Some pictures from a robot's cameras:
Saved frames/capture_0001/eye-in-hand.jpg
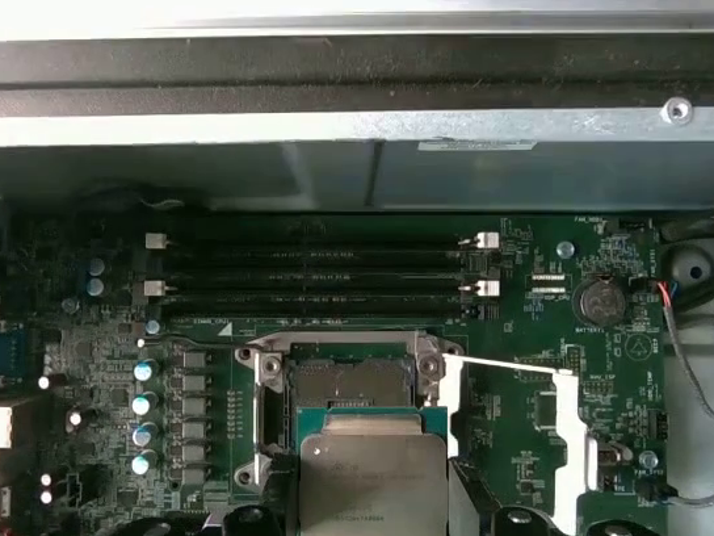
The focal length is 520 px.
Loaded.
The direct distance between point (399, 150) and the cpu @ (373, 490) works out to 9 cm.
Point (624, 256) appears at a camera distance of 24 cm.
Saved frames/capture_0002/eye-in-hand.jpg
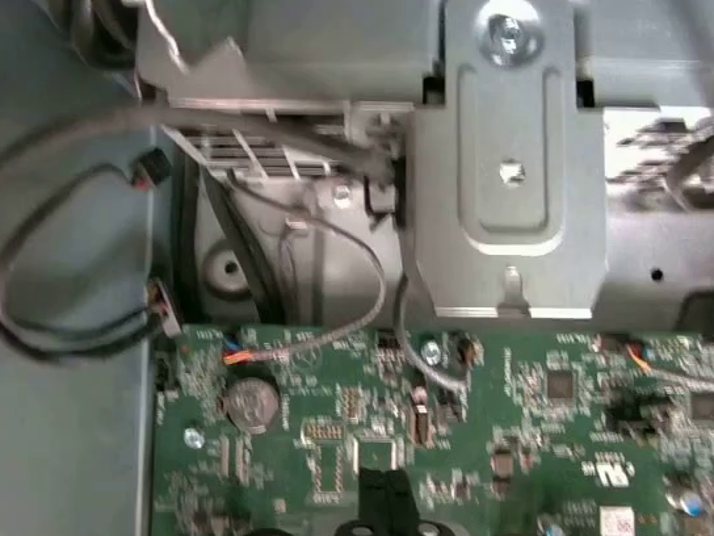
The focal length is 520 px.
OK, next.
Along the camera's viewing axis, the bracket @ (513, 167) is 13 cm out.
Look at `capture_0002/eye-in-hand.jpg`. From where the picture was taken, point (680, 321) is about 23 cm away.
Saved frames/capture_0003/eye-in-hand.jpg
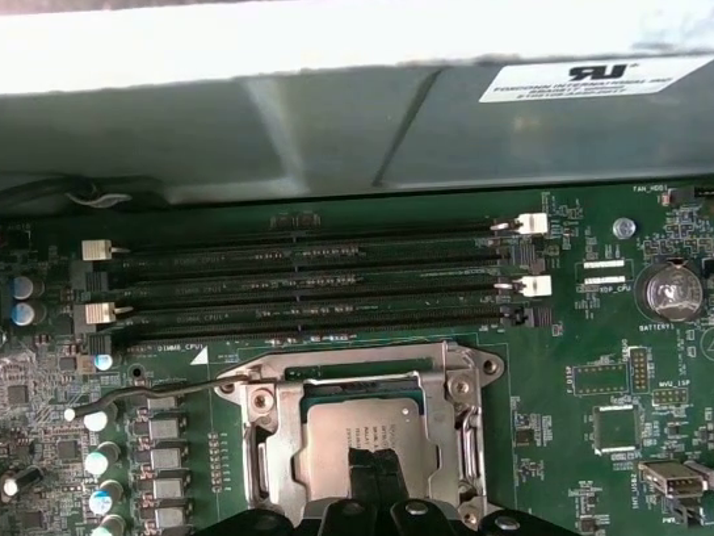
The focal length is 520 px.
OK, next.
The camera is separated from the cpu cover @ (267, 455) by 18 cm.
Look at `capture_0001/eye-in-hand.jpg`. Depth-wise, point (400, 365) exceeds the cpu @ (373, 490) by 9 cm.
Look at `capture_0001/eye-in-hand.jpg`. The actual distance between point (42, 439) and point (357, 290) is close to 16 cm.
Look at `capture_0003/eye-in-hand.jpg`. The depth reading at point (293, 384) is 18 cm.
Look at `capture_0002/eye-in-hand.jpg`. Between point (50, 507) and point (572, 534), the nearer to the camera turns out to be point (50, 507).
